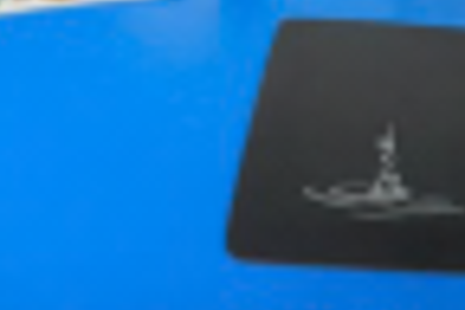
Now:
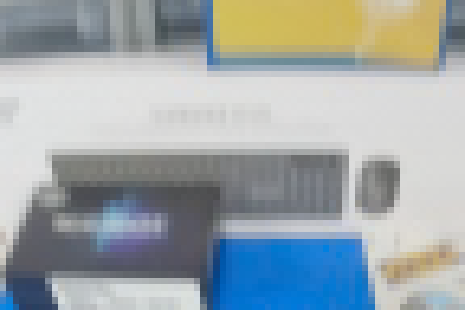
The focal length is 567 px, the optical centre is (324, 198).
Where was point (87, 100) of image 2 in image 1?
out of view
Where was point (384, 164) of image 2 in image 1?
out of view
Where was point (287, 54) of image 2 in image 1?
out of view
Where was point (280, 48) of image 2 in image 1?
out of view
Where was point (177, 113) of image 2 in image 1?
out of view
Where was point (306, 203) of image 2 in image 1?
out of view
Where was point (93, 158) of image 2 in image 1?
out of view
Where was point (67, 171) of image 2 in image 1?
out of view
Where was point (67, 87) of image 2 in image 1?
out of view
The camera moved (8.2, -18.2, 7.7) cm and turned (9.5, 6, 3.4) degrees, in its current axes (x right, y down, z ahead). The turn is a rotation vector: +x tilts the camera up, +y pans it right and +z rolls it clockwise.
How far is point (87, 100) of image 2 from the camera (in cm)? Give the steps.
Match in image 1: out of view, so can't triangulate
Estimated depth ≈ 36.4 cm
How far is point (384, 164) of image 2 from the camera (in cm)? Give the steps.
Match in image 1: out of view, so can't triangulate
Estimated depth ≈ 41.0 cm
